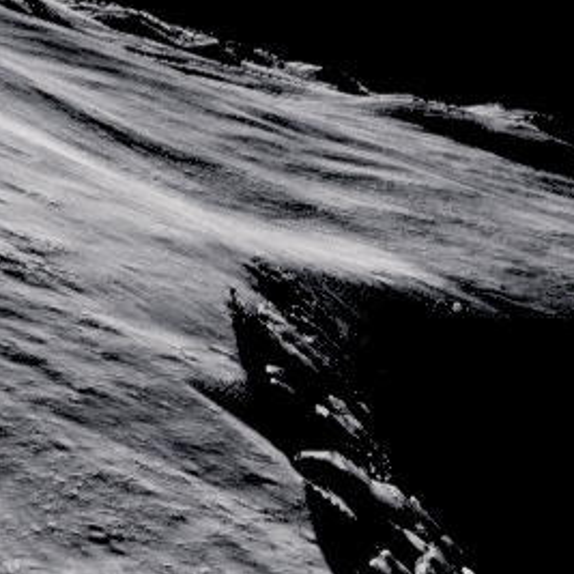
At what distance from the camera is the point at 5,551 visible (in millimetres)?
8368

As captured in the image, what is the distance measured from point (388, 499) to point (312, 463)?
1.90 metres

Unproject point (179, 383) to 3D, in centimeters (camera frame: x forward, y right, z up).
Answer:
(1492, -242, -215)

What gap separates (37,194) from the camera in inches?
974

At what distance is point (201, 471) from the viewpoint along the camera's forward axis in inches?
489

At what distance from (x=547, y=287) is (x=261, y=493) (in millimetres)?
73929

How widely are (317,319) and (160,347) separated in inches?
590

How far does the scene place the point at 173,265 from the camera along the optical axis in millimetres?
23641

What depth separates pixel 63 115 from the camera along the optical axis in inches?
2791

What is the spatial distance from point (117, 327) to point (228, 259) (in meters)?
15.1

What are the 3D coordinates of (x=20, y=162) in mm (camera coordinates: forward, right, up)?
(29127, -11806, 5517)

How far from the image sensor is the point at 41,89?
75.8 meters

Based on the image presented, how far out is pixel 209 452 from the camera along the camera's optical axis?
13.1 m

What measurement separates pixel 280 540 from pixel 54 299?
27.9 feet

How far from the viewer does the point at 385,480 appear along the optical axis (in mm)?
16863

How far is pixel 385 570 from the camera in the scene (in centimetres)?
1152

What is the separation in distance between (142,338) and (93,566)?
8.26 metres

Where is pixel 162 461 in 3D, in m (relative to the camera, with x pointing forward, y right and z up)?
(12.13, -2.29, -3.18)
